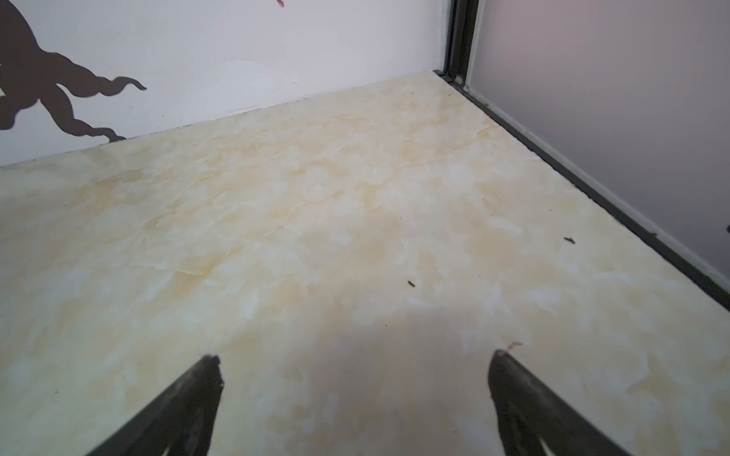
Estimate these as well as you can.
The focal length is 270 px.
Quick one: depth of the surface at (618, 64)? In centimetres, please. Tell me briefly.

Seen from the camera, the surface at (618, 64) lies at a depth of 24.6 cm.

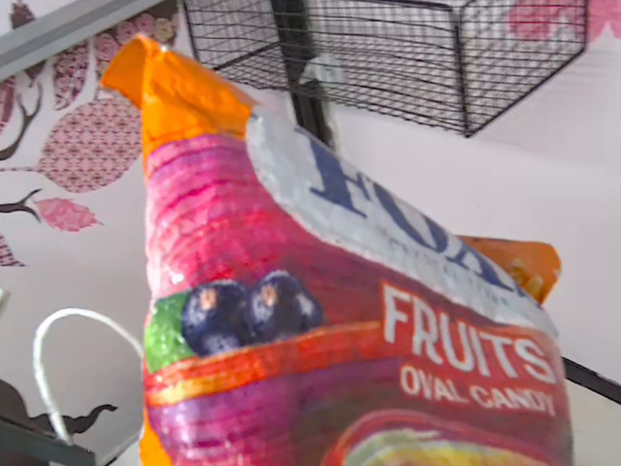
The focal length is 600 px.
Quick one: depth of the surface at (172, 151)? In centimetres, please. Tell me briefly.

Seen from the camera, the surface at (172, 151) lies at a depth of 11.3 cm.

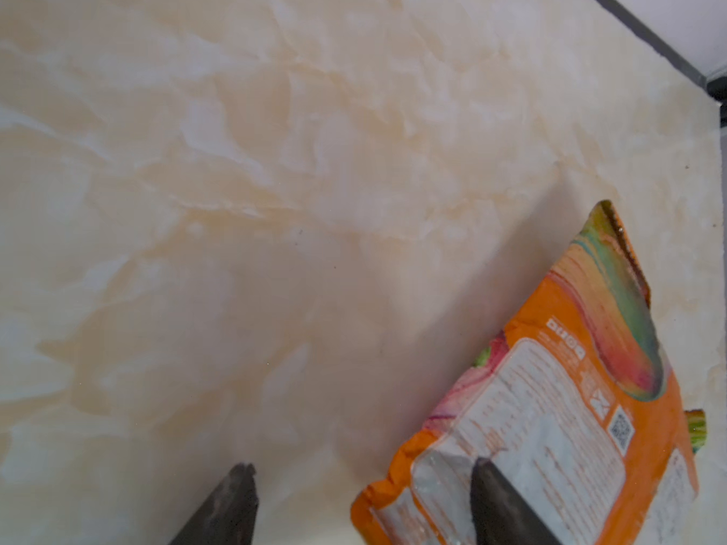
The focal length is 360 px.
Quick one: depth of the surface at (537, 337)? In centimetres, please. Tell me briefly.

Seen from the camera, the surface at (537, 337) lies at a depth of 12.0 cm.

